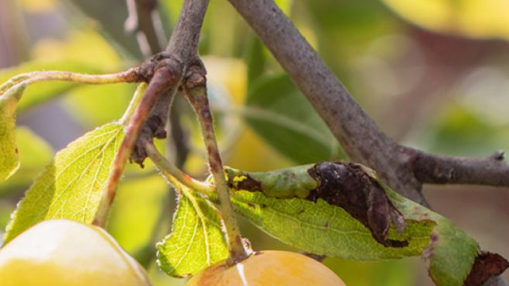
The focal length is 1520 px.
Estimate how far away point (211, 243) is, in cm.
23.6
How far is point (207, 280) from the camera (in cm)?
21.8
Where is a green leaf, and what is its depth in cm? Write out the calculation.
Location: (353, 220)
Edges: (228, 176), (475, 258)
Apparent span = √((475 - 228)² + (258 - 176)²) = 260 px
Real span ≈ 3.8 cm
Depth = focal length · real span / apparent span = 1520 · 3.8 / 260 = 22.2 cm
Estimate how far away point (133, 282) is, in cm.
19.8
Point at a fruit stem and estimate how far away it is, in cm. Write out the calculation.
Location: (217, 172)
Edges: (196, 85), (240, 260)
Apparent span = √((240 - 196)² + (260 - 85)²) = 180 px
Real span ≈ 2.6 cm
Depth = focal length · real span / apparent span = 1520 · 2.6 / 180 = 22.0 cm
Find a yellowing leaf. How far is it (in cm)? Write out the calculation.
Location: (70, 182)
Edges: (6, 240), (123, 127)
Apparent span = √((123 - 6)² + (240 - 127)²) = 163 px
Real span ≈ 2.5 cm
Depth = focal length · real span / apparent span = 1520 · 2.5 / 163 = 23.3 cm
